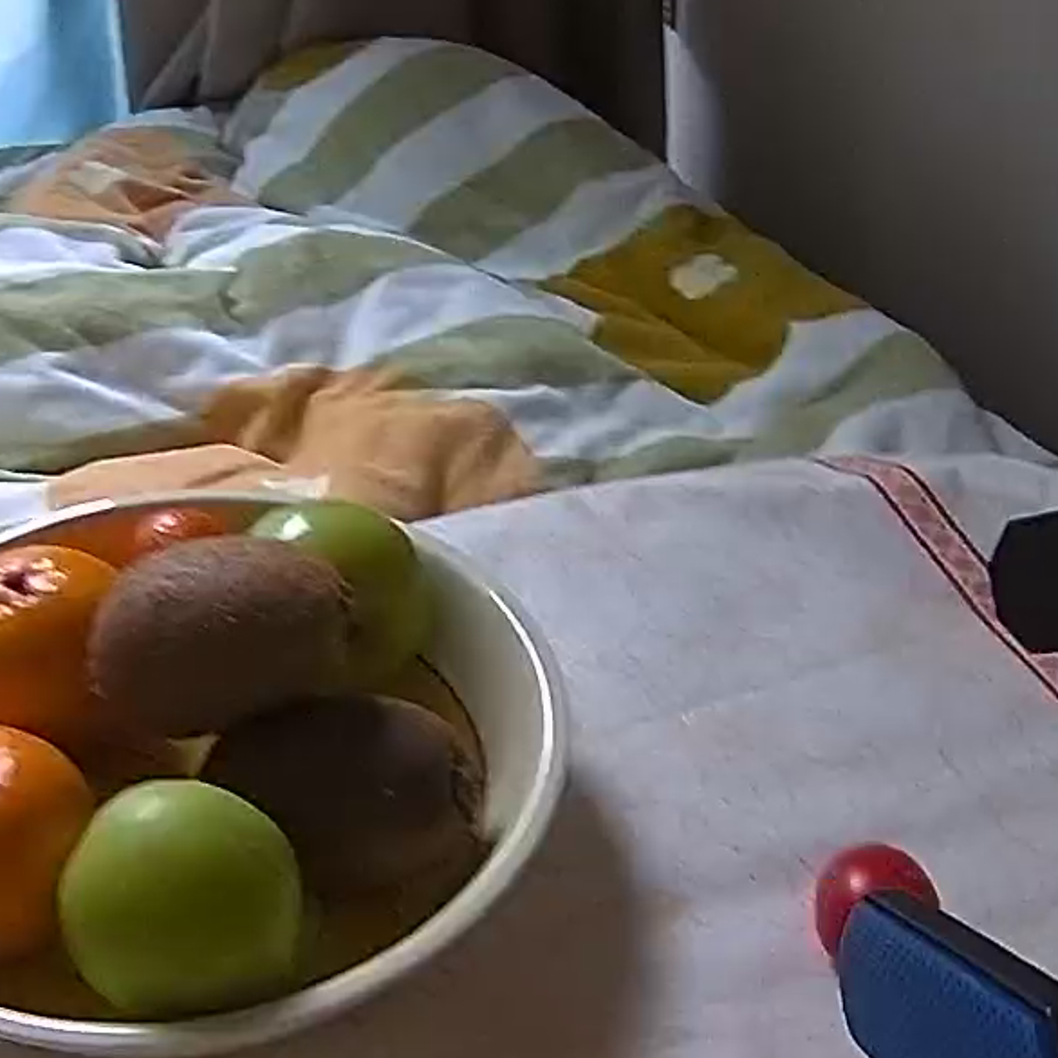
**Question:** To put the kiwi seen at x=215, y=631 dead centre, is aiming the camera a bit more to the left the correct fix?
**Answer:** Yes.

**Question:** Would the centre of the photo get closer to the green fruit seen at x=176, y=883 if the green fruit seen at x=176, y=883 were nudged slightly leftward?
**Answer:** No.

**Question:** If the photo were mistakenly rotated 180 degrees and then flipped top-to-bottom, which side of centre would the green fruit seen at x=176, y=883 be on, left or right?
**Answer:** Right.

